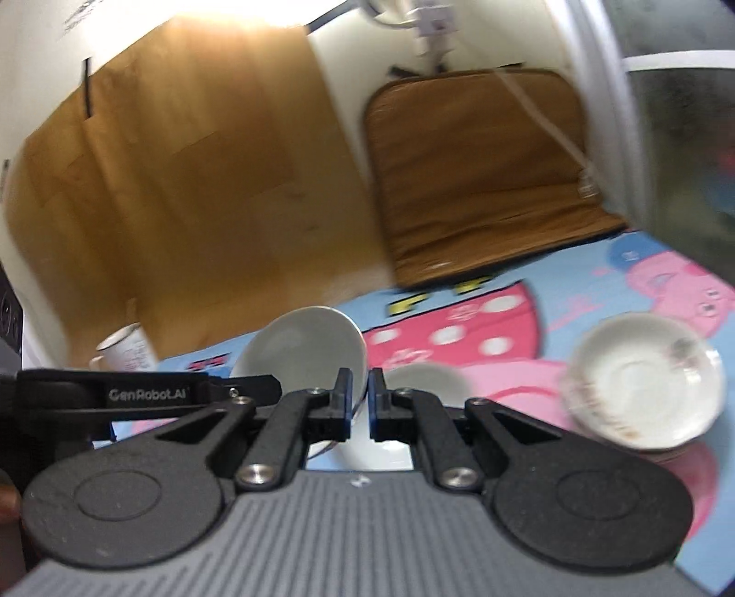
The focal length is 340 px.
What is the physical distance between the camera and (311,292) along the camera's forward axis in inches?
21.43

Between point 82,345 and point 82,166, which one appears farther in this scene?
point 82,345

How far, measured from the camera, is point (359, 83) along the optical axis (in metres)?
0.424

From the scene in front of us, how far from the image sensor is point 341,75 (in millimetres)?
417

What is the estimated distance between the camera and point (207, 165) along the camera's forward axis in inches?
18.32

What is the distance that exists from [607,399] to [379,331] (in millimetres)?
257

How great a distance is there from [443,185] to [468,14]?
0.291m

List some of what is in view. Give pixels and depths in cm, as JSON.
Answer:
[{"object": "saucer", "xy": [642, 381], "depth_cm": 16.0}]

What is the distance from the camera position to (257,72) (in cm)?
40.6

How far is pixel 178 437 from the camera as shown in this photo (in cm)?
7.0

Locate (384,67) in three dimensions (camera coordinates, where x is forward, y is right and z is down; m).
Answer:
(0.415, 0.039, -0.326)

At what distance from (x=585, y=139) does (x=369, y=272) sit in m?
0.443

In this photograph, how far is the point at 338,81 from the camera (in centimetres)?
42.1

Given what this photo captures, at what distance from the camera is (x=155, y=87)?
1.313 ft

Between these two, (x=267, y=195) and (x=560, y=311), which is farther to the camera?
(x=267, y=195)

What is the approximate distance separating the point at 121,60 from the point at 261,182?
1.181 feet

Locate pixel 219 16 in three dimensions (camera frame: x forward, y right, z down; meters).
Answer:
(0.359, -0.209, -0.422)

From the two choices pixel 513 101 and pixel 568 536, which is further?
pixel 513 101
